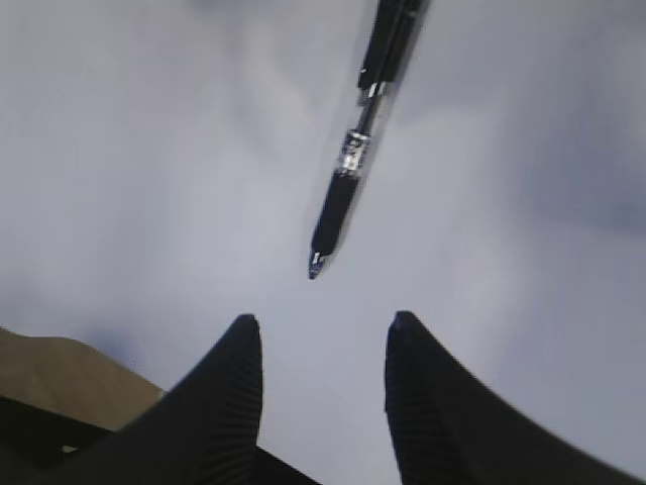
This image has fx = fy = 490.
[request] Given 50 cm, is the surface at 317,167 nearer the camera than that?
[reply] Yep.
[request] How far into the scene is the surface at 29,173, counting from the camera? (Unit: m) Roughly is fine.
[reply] It's roughly 0.28 m from the lens.
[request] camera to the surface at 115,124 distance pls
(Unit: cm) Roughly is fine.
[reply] Estimated at 25 cm.
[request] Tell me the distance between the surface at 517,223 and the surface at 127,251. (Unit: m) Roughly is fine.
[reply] About 0.20 m, straight-line.
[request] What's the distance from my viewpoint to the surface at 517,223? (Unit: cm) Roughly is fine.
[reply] 21 cm from the camera.
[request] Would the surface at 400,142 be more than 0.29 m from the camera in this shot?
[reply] Nope.
